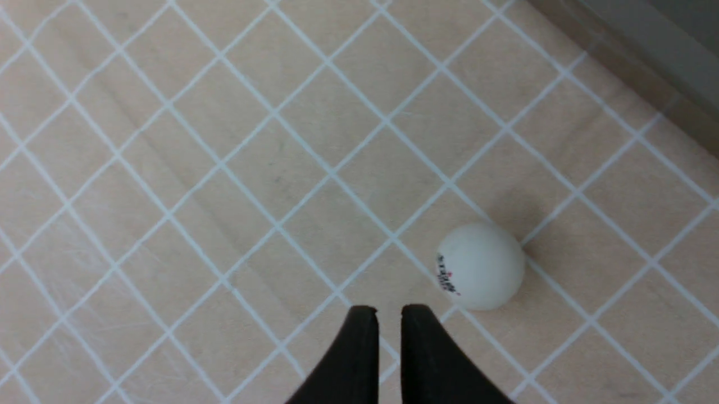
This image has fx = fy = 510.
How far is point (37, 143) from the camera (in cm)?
29.6
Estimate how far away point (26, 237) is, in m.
0.29
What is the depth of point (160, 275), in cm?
27.5
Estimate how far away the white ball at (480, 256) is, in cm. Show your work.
Physical size ≈ 3.8 cm
Endpoints: (480, 222), (480, 310)
Apparent size = 310 − 222 = 88 px
Depth = focal length × physical size / apparent size = 510 × 3.8 / 88 = 22.0 cm
